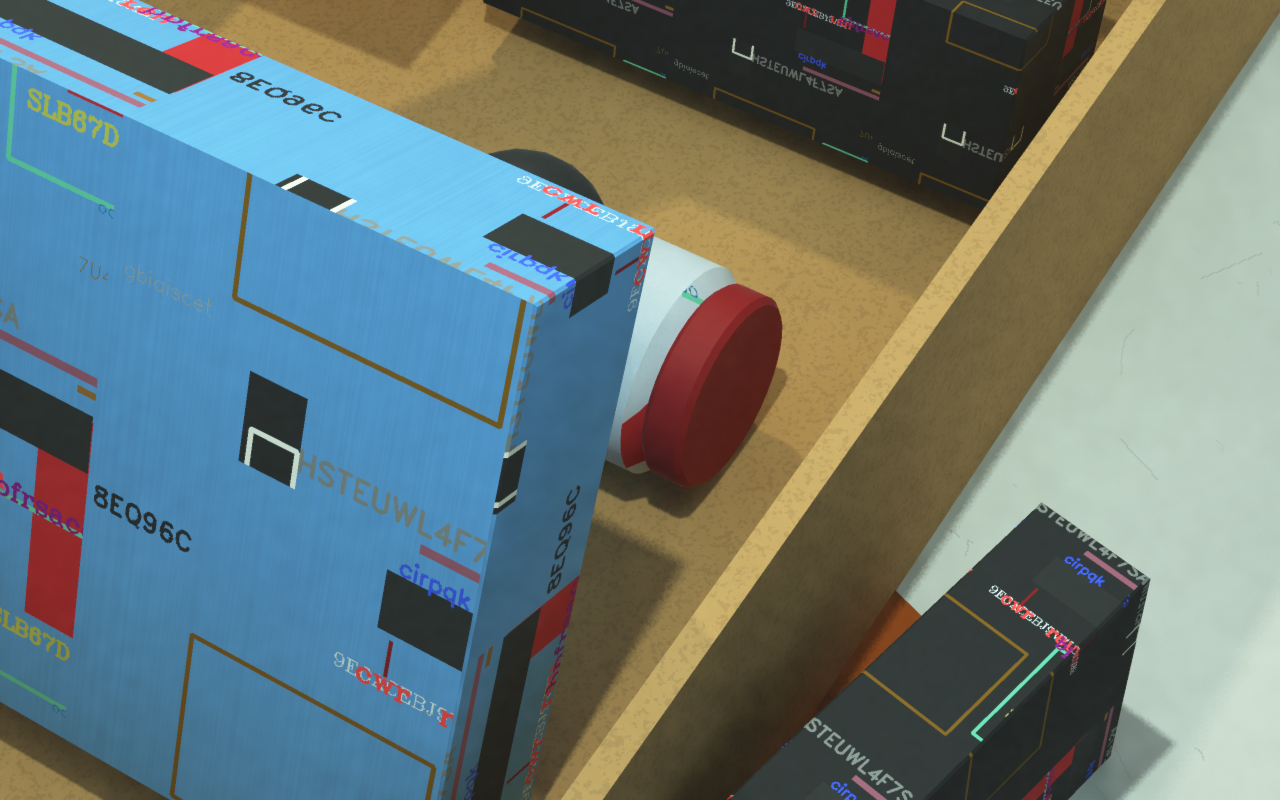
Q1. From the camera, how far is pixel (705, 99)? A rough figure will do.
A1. 95 cm

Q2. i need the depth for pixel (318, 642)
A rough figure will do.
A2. 69 cm

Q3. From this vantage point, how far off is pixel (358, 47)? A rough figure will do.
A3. 97 cm

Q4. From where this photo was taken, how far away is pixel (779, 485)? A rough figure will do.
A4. 84 cm

